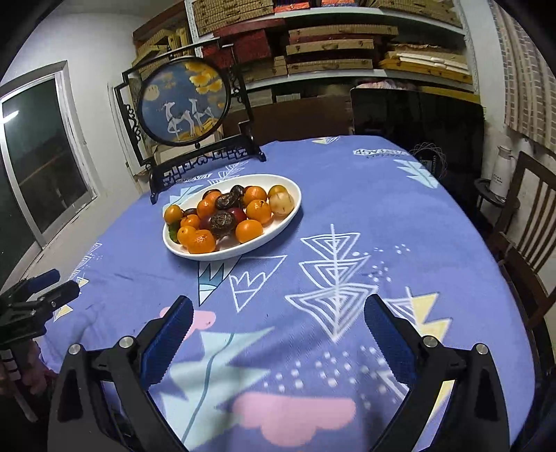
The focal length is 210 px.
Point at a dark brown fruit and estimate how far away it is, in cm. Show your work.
Pixel: (222, 222)
Edges: (212, 233), (232, 214)
Size in the image = √((232 - 212)² + (233 - 214)²) = 28 px
Physical size ≈ 4.0 cm
Depth = focal length × physical size / size in the image = 210 × 4.0 / 28 = 30.0 cm
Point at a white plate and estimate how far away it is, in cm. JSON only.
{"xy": [228, 251], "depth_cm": 27.0}
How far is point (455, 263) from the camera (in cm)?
20.4
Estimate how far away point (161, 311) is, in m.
0.247
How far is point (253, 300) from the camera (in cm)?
24.3
